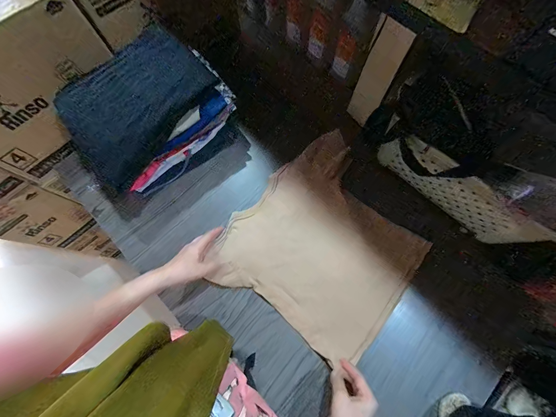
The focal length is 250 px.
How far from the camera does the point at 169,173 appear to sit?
65.4 centimetres

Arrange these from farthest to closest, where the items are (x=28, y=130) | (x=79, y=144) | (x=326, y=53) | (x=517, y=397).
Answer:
(x=326, y=53) > (x=79, y=144) > (x=28, y=130) > (x=517, y=397)

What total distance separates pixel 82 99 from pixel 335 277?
0.76m

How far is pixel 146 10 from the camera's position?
63.6 cm

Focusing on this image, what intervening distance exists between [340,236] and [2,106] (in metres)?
0.81

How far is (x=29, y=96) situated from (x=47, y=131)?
9.5cm

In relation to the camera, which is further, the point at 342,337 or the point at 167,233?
the point at 167,233

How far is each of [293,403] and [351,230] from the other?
383mm

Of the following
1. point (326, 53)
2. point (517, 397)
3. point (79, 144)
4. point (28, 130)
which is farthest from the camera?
point (326, 53)

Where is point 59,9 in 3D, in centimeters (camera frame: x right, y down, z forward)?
(-44.4, -40.4, 51.8)

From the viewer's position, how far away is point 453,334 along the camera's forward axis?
1.851 ft

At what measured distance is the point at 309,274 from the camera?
0.58 metres

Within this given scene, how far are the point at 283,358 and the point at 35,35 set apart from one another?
839 mm

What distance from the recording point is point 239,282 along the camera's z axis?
0.58 metres

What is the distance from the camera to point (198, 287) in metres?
0.58

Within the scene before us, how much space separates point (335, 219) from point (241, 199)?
24.6 centimetres

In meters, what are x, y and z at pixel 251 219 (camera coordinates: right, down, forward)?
(-0.066, 0.027, 0.625)

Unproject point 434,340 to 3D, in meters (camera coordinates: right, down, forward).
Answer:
(0.340, 0.287, 0.553)

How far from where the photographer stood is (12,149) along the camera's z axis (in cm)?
62.7

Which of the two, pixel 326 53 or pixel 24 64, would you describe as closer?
pixel 24 64

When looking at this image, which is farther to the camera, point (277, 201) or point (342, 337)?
point (277, 201)

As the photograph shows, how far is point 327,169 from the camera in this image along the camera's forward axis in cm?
64.8

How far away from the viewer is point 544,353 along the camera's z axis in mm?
684
